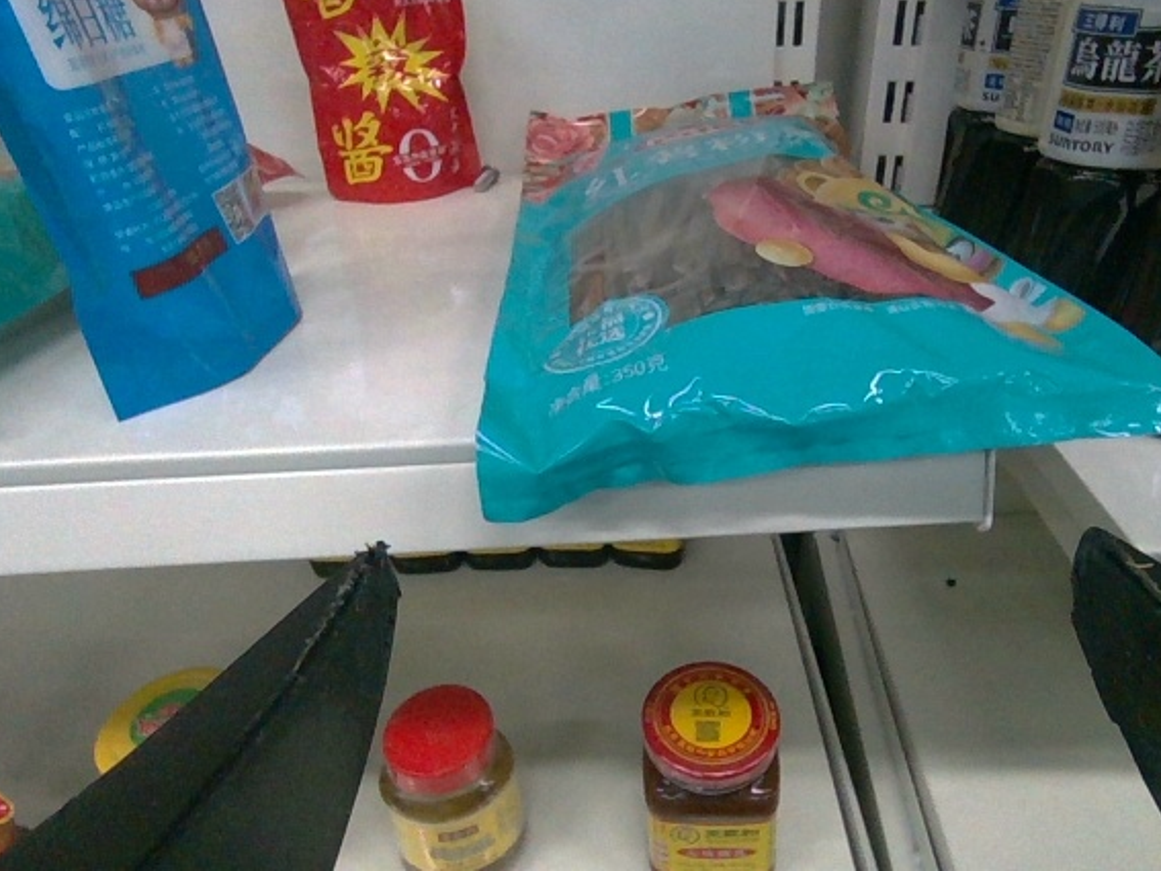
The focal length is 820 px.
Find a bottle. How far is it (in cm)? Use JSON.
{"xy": [447, 779], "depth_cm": 39.0}
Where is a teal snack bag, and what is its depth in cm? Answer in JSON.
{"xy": [107, 97], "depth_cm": 25.1}
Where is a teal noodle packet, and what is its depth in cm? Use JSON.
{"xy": [729, 308], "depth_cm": 25.8}
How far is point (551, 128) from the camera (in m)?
0.535
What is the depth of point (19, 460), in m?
0.259
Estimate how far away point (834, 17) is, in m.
0.551
